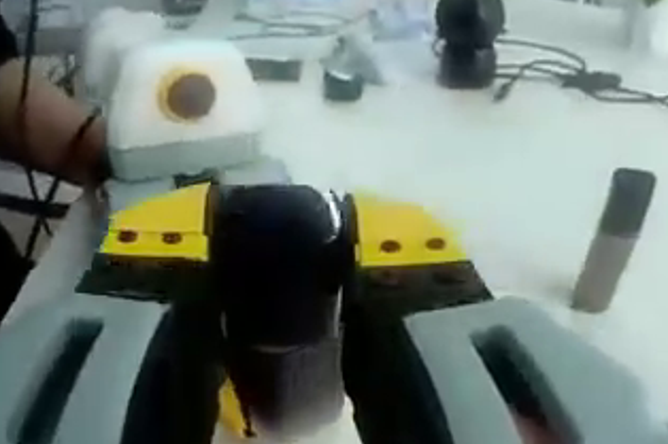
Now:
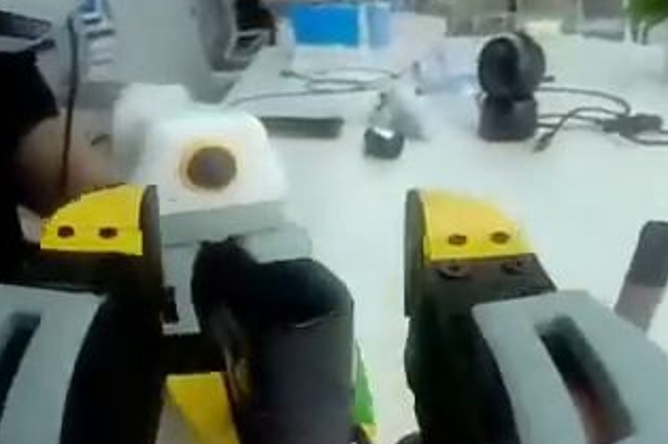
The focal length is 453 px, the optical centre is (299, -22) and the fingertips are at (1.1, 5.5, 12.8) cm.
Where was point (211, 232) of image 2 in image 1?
[187, 165]
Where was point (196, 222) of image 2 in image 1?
[172, 154]
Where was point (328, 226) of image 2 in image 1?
[293, 164]
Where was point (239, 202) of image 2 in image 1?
[216, 134]
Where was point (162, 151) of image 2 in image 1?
[140, 80]
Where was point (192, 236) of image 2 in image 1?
[167, 170]
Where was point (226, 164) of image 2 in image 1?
[205, 92]
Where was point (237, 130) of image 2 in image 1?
[217, 57]
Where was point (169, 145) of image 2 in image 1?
[147, 72]
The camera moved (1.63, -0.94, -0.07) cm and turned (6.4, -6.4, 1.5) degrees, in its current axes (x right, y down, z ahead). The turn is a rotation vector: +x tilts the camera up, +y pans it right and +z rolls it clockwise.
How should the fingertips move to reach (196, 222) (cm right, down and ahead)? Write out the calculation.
Match in image 1: (172, 154)
Lens distortion: too large to triangulate
Estimated depth: about 18.0 cm
Right of the camera: about -4.7 cm
Down from the camera: about 11.1 cm
Offset = (right, down, depth) - fingertips = (-4.7, 11.1, 18.0) - (1.1, 5.5, 12.8) = (-5.8, 5.6, 5.2) cm
If I closed now, would that point be between the fingertips? no
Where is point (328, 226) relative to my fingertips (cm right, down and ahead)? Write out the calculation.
Match in image 1: (293, 164)
Lens distortion: too large to triangulate
Estimated depth: about 34.0 cm
Right of the camera: about 2.4 cm
Down from the camera: about 20.9 cm
Offset = (right, down, depth) - fingertips = (2.4, 20.9, 34.0) - (1.1, 5.5, 12.8) = (1.3, 15.4, 21.2) cm
If I closed now, would that point be between the fingertips? no
